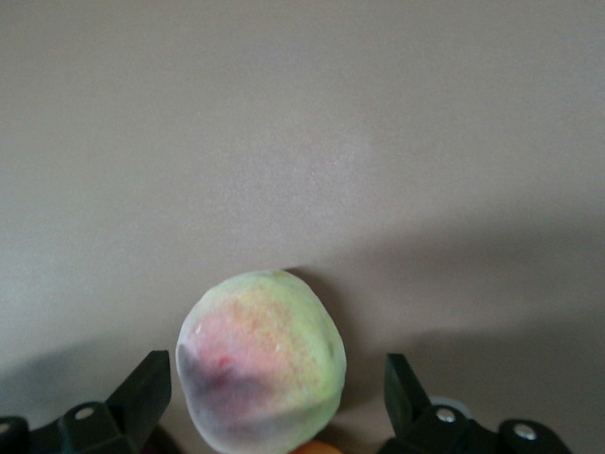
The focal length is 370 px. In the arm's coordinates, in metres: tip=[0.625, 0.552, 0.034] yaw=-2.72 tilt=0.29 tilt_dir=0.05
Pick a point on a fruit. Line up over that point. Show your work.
Fruit: pixel (261, 361)
Going straight down, the gripper lands at: (280, 361)
Offset right in the picture: about -0.001 m
Offset up in the picture: about 0.008 m
Picture right, in the arm's axes = (cos(yaw), sin(yaw)) = (cos(-2.72), sin(-2.72)) = (-0.912, -0.409)
Picture up, in the arm's axes = (-sin(yaw), cos(yaw)) = (0.409, -0.912)
Move = offset right * picture right + offset up * picture up = -0.001 * (-0.912, -0.409) + 0.008 * (0.409, -0.912) = (0.004, -0.007) m
New position = tip + move = (0.625, 0.552) + (0.004, -0.007) = (0.629, 0.545) m
Distance to move = sqrt(0.004^2 + (-0.007)^2) = 0.008 m
Already lined up (within 0.02 m)? 0.008 < 0.02, so yes
